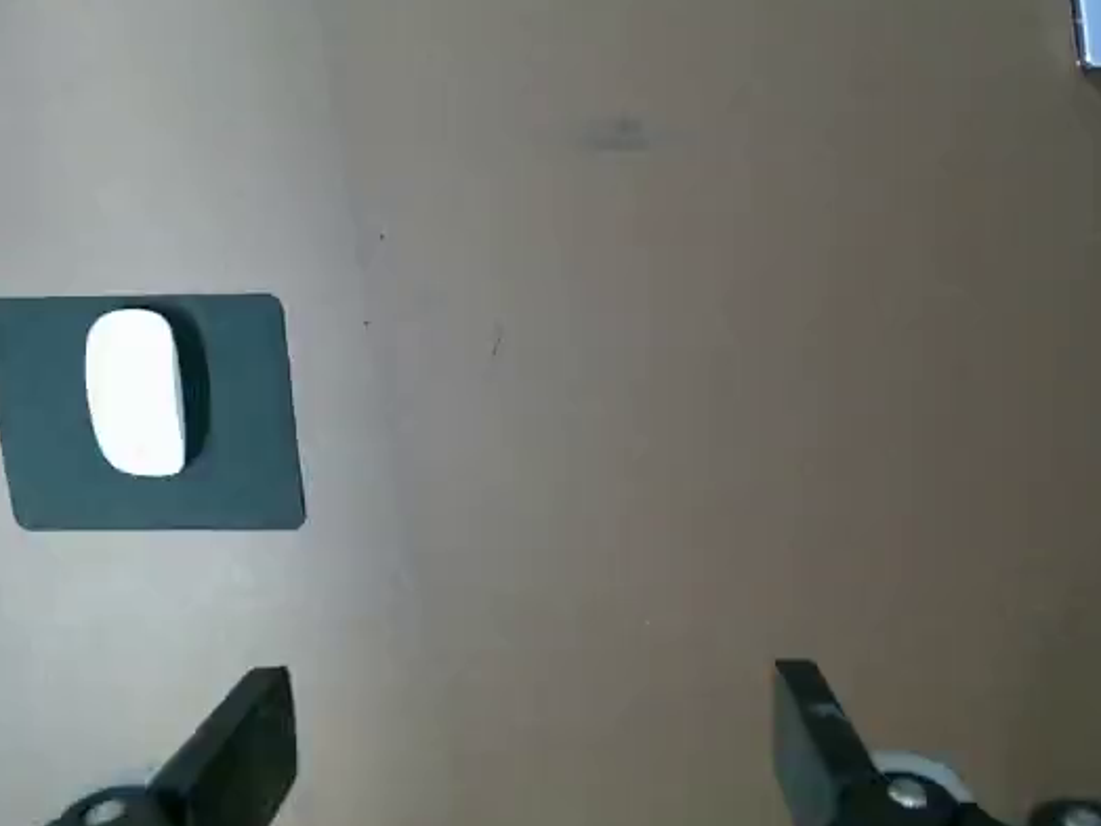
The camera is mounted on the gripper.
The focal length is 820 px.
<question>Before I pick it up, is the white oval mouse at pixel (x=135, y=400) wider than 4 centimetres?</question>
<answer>yes</answer>
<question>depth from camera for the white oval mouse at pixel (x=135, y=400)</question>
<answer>52.8 centimetres</answer>
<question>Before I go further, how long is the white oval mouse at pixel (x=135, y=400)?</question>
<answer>11.1 centimetres</answer>
